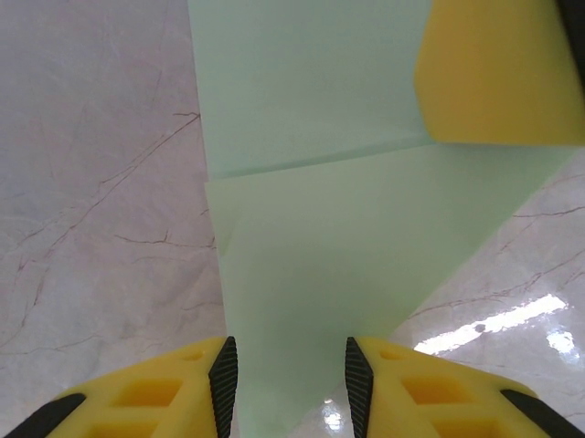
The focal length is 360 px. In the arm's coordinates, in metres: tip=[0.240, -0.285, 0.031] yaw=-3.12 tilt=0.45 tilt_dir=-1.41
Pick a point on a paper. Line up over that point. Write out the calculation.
Paper: pixel (305, 79)
Where the gripper would land: (293, 335)
Gap right in the picture ≈ 0.005 m
Gap up in the picture ≈ 0.076 m
Picture right, in the arm's axes = (cos(yaw), sin(yaw)) = (cos(-3.12), sin(-3.12)) = (-1.000, -0.022)
Picture up, in the arm's axes = (-sin(yaw), cos(yaw)) = (0.022, -1.000)
Move = gap right × picture right + gap up × picture up = 0.005 × (-1.000, -0.022) + 0.076 × (0.022, -1.000) = (-0.003, -0.076) m
Target = tip + move = (0.240, -0.285) + (-0.003, -0.076) = (0.237, -0.361) m
Length of the move = √((-0.003)² + (-0.076)²) = 0.076 m
Lined up to begin with (within 0.02 m)? 0.076 ≥ 0.02, so no
